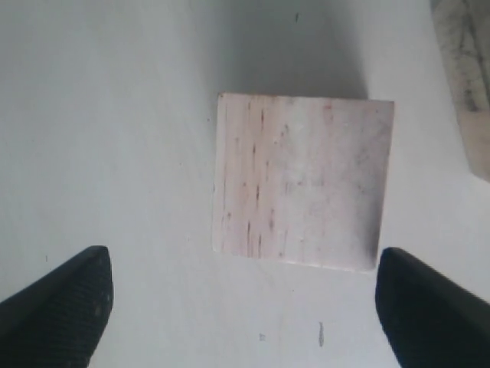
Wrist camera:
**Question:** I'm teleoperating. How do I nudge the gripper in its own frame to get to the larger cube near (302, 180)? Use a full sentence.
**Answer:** Measured from the fingertips in the gripper's frame, the larger cube near (302, 180) lies 2.1 cm right, 2.2 cm up and 2.1 cm forward.

